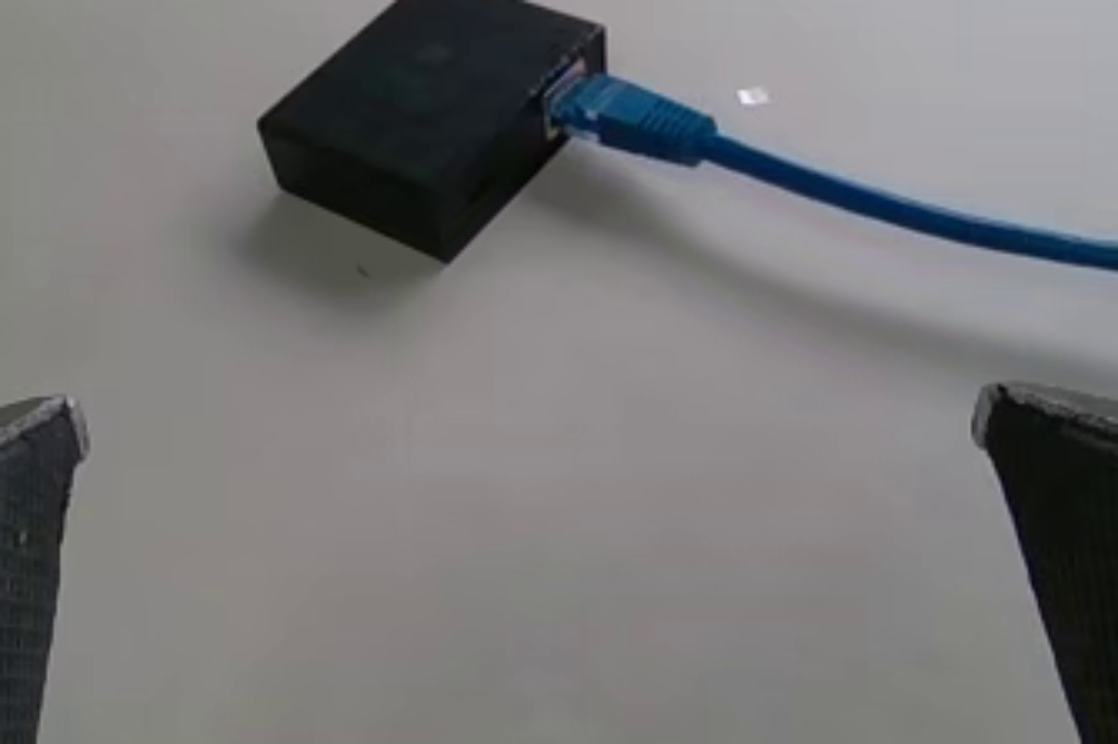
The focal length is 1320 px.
For the small black box at column 415, row 135, the width is six centimetres.
The range from the camera to the small black box at column 415, row 135 is twenty-five centimetres.
